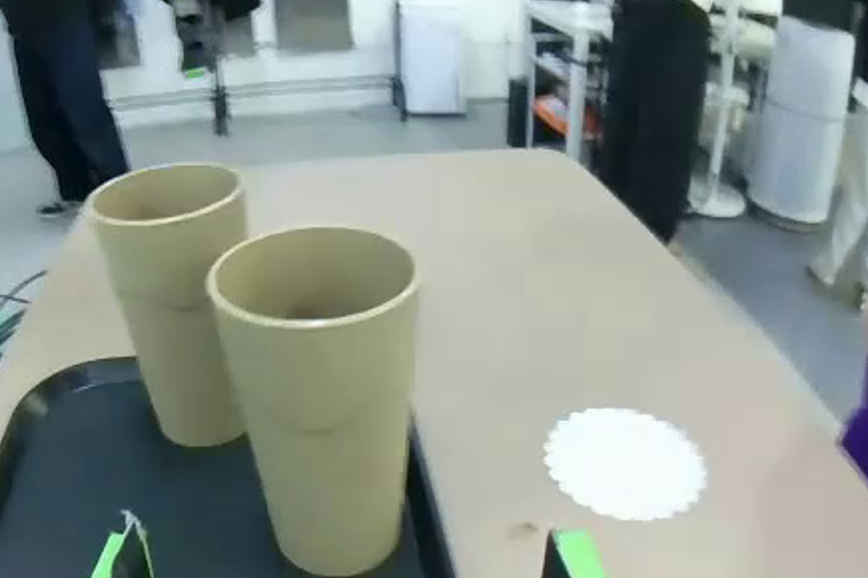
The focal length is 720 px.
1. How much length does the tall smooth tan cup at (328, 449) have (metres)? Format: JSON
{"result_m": 0.168}
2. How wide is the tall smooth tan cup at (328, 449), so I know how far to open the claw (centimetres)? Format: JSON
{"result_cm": 7.1}
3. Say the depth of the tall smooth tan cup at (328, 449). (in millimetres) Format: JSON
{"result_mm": 292}
